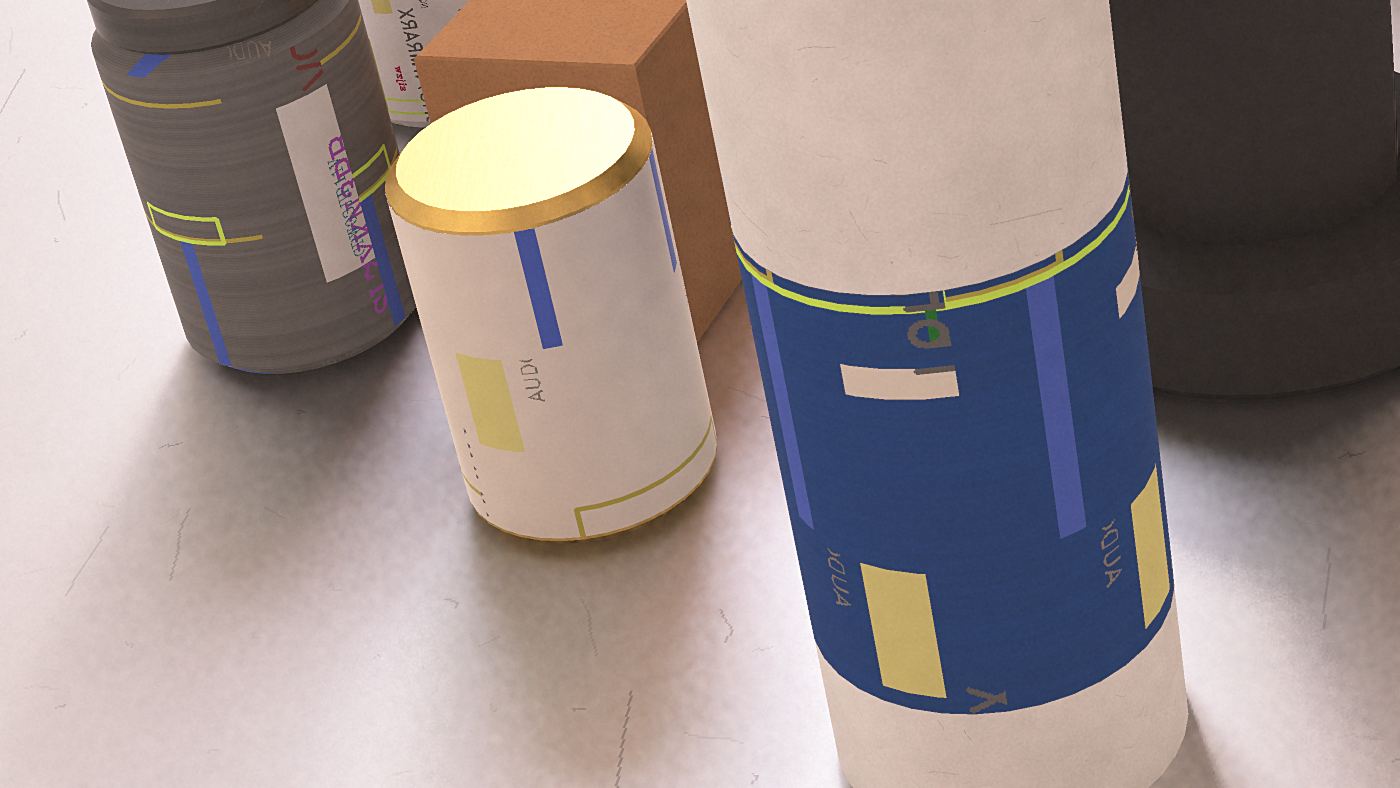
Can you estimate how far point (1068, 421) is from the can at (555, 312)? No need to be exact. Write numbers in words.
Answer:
nineteen centimetres
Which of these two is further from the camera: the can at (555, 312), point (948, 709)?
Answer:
the can at (555, 312)
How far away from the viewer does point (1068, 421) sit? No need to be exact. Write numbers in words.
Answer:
sixty-three centimetres
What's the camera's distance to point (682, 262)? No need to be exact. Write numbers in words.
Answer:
eighty-eight centimetres
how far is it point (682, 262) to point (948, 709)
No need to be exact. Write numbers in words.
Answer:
twenty-five centimetres
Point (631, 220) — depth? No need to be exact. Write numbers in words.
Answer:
seventy-seven centimetres
